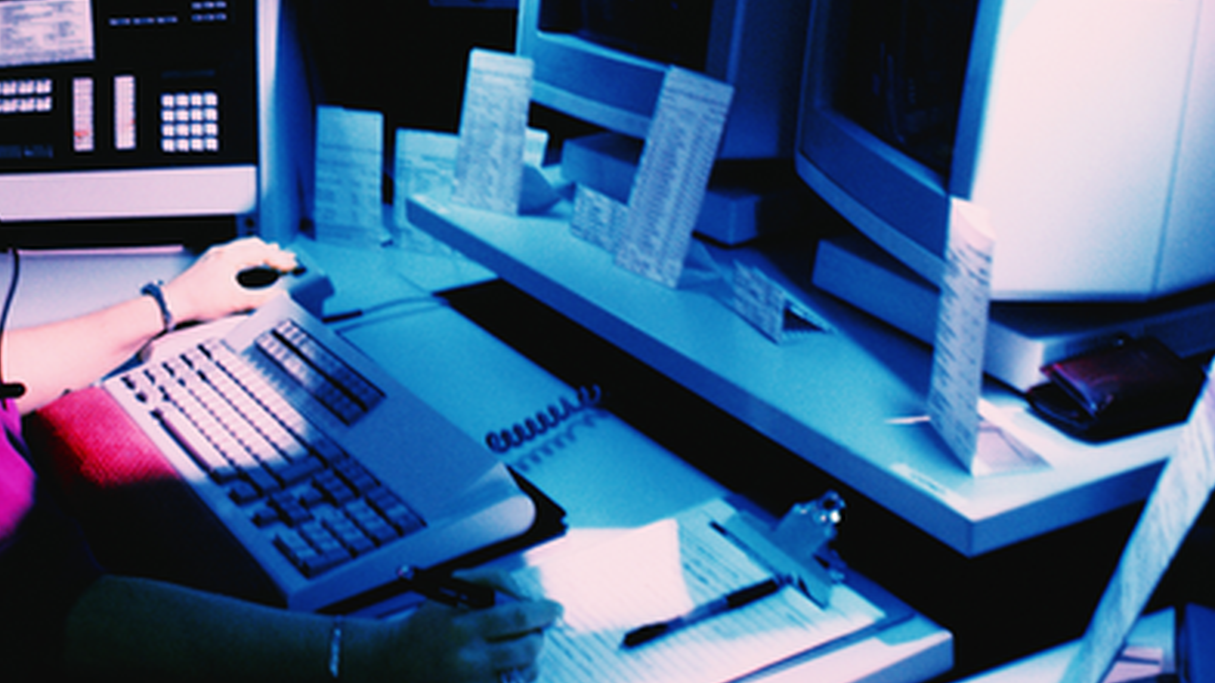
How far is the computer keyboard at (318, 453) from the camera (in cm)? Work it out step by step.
Opposite edges: (103, 383), (532, 522)
Actual span parallel to the image plane ≈ 39.6 cm
Span in pixels = sqrt((532 - 103)^2 + (522 - 383)^2) = 451 px
Focal length ≈ 1330 px
Distance from the camera = focal length * actual span / span in pixels = 1330 * 39.6 / 451 = 116.8 cm
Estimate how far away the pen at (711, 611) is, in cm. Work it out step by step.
Opposite edges: (621, 642), (788, 580)
Actual span parallel to the image plane ≈ 13.6 cm
Span in pixels = sqrt((788 - 621)^2 + (642 - 580)^2) = 178 px
Distance from the camera = focal length * actual span / span in pixels = 1330 * 13.6 / 178 = 101.6 cm
